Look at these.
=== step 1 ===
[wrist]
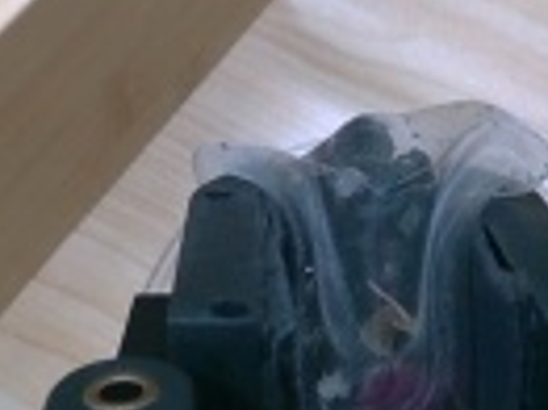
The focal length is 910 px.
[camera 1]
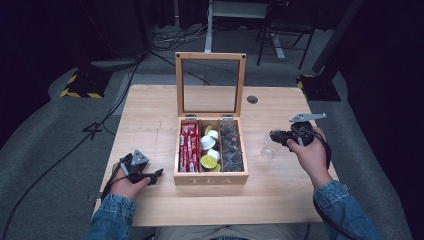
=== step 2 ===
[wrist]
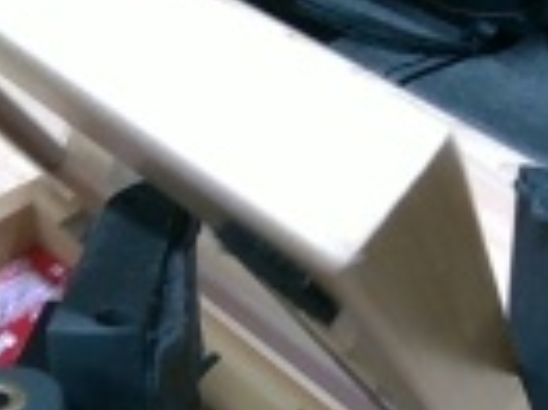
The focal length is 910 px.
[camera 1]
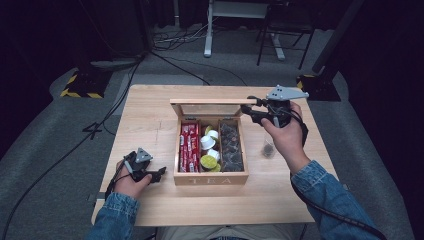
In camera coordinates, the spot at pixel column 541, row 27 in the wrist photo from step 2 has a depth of 1744mm.
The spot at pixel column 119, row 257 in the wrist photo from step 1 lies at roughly 235mm from the camera.
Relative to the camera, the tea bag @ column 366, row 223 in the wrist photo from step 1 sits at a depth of 100mm.
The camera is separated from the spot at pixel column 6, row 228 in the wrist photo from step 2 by 344mm.
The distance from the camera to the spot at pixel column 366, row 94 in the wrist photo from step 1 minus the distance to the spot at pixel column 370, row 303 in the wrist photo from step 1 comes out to 158mm.
